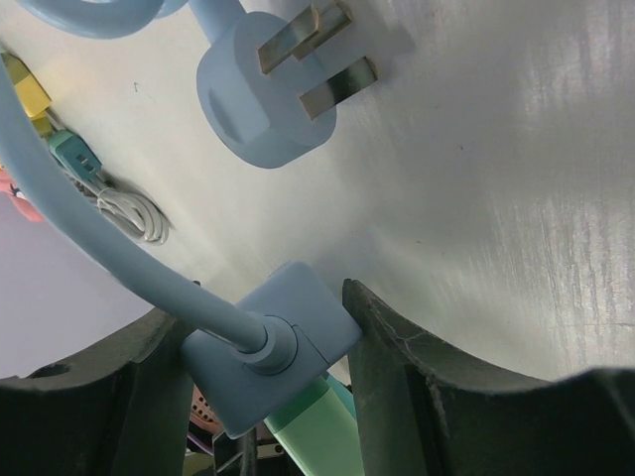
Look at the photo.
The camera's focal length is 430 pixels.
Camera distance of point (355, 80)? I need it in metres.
0.108 metres.
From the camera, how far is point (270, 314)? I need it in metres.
0.114 metres.
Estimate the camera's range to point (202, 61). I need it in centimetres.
10.0 centimetres.
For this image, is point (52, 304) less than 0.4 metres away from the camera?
No.
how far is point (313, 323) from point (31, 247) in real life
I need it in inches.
32.1 inches.
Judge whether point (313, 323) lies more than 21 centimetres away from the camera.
No.
